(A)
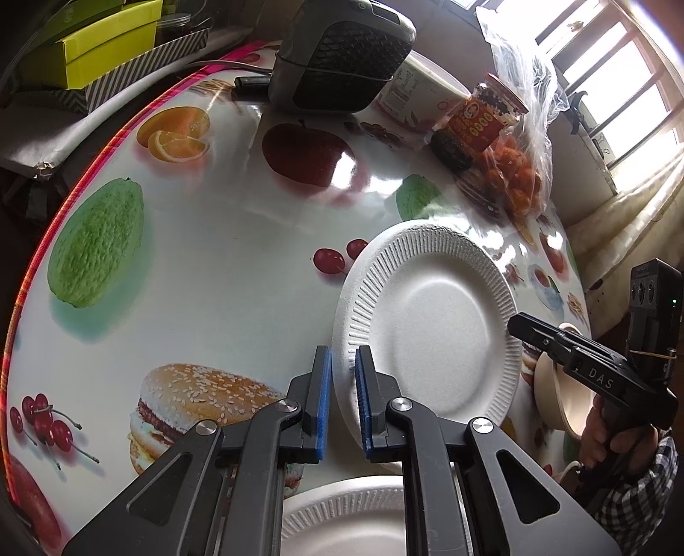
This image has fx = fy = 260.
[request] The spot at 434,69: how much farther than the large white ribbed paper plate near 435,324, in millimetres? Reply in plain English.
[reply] Roughly 70 millimetres farther from the camera.
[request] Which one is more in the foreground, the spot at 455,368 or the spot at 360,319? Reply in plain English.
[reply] It looks like the spot at 360,319 is nearer.
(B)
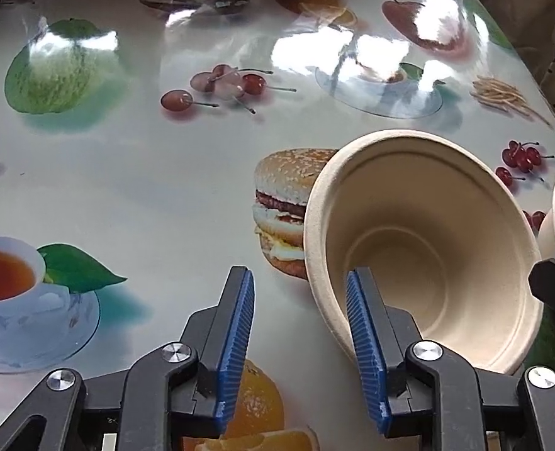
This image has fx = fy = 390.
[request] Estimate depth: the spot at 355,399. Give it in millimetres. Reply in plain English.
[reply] 172 millimetres from the camera.
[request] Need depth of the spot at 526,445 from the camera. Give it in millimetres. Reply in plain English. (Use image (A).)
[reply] 179 millimetres, roughly.
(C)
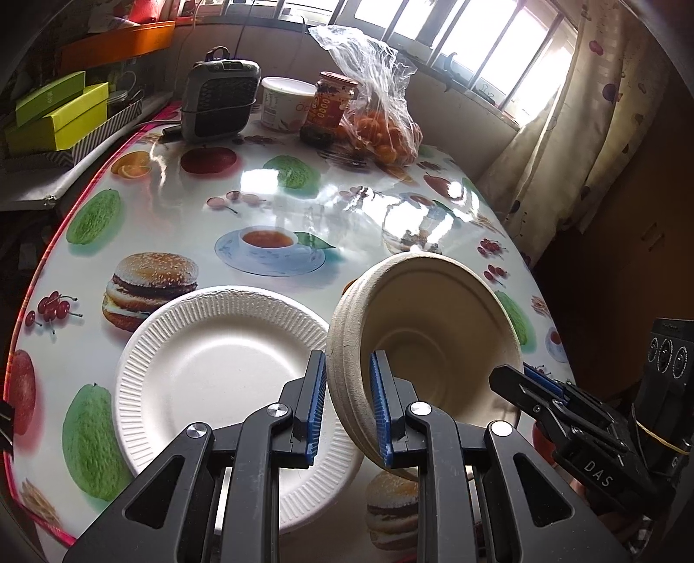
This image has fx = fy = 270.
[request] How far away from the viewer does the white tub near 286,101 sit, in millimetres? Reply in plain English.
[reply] Its depth is about 363 millimetres.
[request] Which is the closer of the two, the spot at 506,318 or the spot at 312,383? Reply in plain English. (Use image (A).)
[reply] The spot at 312,383 sits closer.
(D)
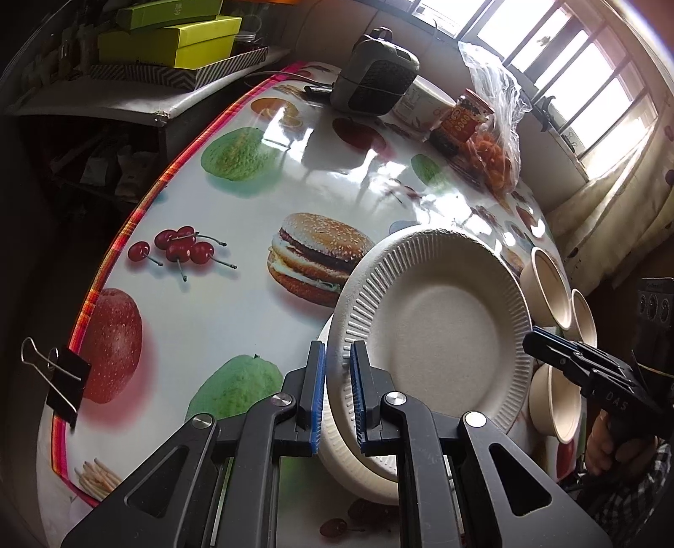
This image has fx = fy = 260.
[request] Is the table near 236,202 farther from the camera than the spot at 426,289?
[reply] Yes
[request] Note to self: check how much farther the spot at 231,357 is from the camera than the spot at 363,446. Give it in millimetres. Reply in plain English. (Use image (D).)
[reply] 83 millimetres farther.
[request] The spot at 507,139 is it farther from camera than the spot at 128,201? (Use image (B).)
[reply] Yes
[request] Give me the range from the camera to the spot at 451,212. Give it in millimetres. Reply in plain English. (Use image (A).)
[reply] I'd say 246 millimetres.
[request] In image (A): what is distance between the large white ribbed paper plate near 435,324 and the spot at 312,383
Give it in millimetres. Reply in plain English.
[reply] Close to 99 millimetres.
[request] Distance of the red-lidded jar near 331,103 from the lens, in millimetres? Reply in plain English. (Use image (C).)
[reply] About 354 millimetres.
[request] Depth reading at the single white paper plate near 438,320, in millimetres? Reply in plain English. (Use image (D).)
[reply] Around 160 millimetres.
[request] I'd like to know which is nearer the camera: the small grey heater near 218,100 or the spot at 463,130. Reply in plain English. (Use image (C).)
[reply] The small grey heater near 218,100 is nearer the lens.
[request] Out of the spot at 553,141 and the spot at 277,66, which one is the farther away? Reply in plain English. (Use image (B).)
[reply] the spot at 553,141
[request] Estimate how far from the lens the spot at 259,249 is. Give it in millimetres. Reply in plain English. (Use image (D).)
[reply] 189 millimetres or so.
